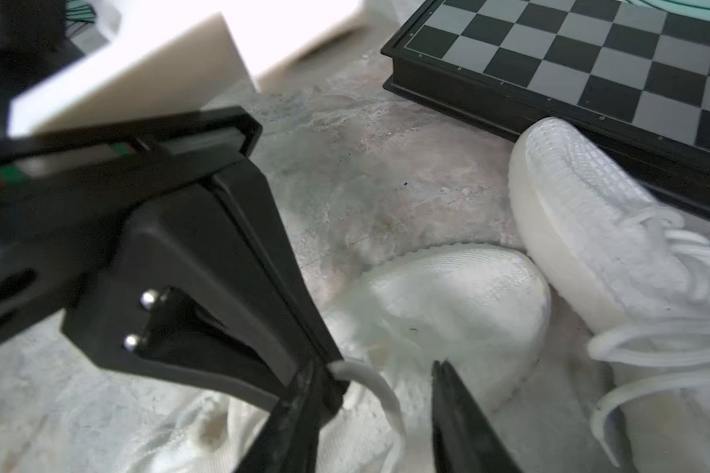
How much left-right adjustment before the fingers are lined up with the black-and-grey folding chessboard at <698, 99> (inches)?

Right by 9.0 in

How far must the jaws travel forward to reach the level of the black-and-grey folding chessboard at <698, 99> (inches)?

6.8 in

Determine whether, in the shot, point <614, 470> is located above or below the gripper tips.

Below

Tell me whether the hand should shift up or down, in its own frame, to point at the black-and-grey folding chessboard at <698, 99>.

Up

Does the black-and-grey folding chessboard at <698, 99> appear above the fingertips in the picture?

Yes

